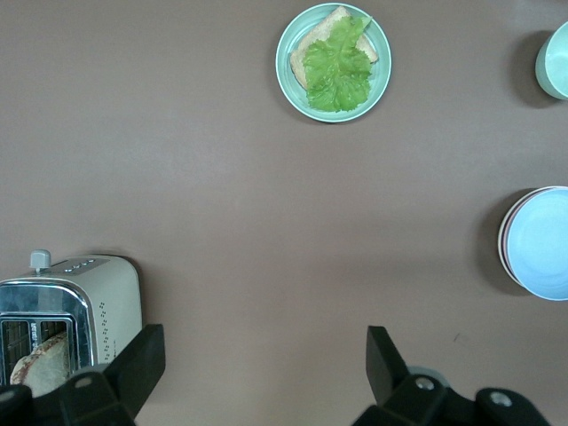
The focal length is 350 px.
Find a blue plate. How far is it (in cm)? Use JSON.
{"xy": [540, 243], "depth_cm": 63.2}
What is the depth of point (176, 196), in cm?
62.4
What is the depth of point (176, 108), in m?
0.610
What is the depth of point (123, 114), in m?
0.609
